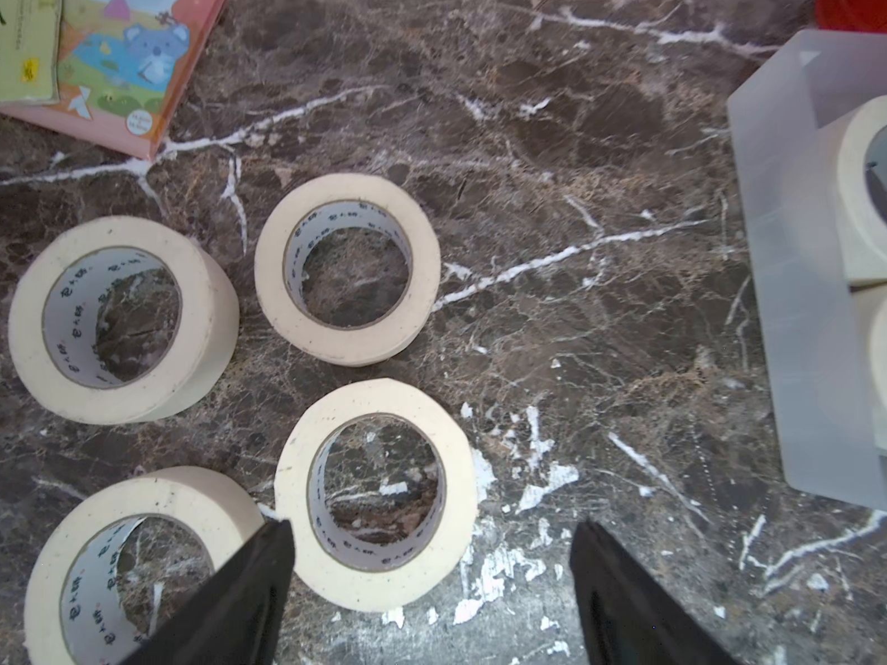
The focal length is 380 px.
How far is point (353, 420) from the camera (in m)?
0.224
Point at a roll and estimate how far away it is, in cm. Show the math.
Position in the image: (114, 247)
Edges: (123, 216), (123, 422)
Span in the image = 422 - 216 = 206 px
True span ≈ 11.6 cm
Depth = focal length · true span / span in the image = 380 · 11.6 / 206 = 21.4 cm
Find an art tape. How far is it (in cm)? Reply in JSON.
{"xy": [370, 577], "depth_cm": 20.8}
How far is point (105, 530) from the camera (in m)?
0.204
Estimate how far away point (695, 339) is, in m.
0.275
